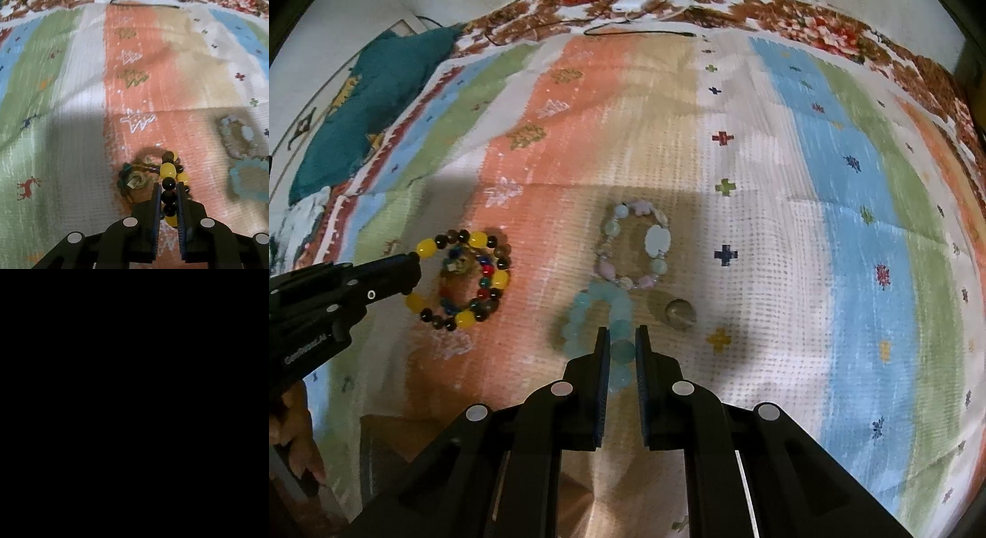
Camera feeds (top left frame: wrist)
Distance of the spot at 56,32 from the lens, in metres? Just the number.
0.332
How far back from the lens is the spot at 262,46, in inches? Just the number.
14.1
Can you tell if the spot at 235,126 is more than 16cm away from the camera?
Yes.
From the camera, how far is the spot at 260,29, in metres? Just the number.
0.428
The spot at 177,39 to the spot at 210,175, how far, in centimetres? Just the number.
28.3
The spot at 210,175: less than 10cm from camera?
No.
